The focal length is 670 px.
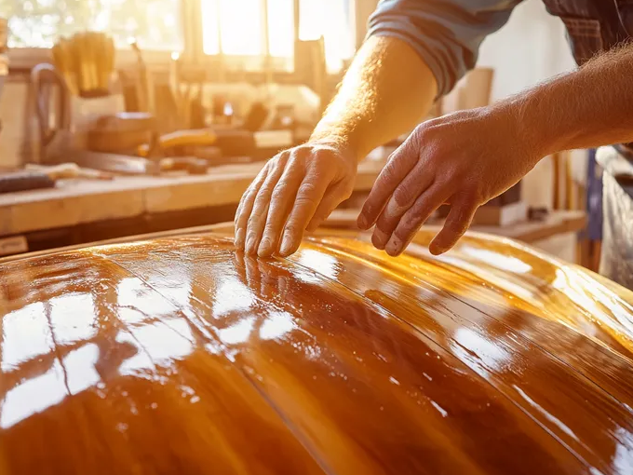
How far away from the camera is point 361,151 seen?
144 centimetres

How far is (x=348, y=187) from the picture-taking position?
4.20 ft

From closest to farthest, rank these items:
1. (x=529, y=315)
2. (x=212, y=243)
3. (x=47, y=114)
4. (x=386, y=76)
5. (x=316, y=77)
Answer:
1. (x=529, y=315)
2. (x=212, y=243)
3. (x=386, y=76)
4. (x=47, y=114)
5. (x=316, y=77)

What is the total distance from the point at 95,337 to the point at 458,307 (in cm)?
48

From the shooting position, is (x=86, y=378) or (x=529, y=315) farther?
(x=529, y=315)

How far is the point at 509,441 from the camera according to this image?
61 centimetres

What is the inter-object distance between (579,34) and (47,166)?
224cm

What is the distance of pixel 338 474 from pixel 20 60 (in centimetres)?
310

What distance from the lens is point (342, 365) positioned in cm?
71

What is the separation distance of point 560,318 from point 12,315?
755 mm

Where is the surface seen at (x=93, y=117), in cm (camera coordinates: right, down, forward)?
(-108, -58, 330)

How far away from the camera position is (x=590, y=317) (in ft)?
3.46

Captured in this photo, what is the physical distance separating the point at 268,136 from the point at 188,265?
241 centimetres

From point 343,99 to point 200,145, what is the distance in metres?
1.54

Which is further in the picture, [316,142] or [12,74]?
[12,74]

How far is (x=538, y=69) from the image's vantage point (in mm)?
5297

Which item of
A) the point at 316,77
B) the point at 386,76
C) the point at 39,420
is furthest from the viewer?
the point at 316,77

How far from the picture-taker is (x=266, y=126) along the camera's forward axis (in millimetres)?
3711

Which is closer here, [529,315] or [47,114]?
[529,315]

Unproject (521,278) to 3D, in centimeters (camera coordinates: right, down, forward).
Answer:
(38, 8, 123)

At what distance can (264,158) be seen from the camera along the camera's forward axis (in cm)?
316

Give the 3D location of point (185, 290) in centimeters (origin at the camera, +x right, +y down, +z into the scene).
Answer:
(-17, 7, 89)

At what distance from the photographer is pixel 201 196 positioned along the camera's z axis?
2.36 meters
